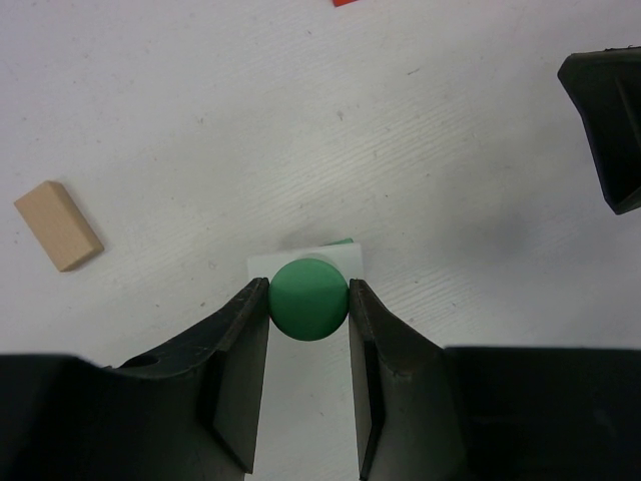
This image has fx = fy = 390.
Wider than 61mm? I mean the tan flat block at 58,226.
No.
dist the pale block at 262,269 to the tan flat block at 58,226? I need it in millimeters.
173mm.
The pale block at 262,269 and the green round-ended block at 309,301: which one is nearer to the camera?
The green round-ended block.
